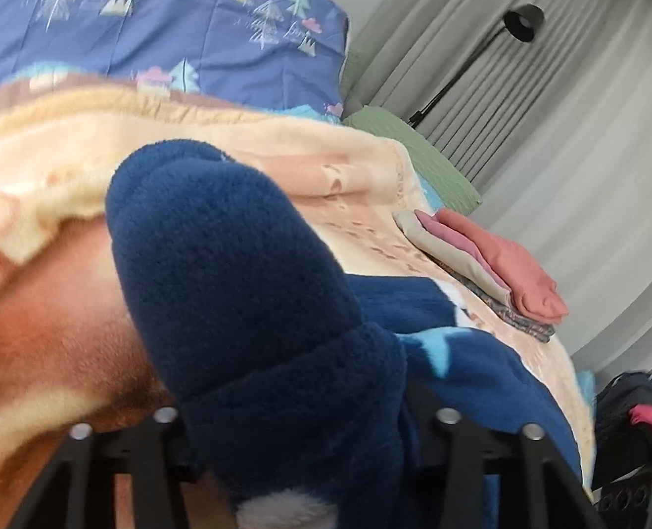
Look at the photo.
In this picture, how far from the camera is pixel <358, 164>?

53.4 cm

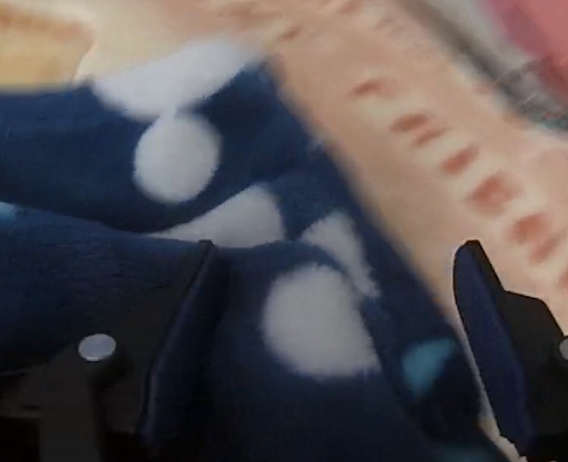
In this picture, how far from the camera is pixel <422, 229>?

23.4 cm

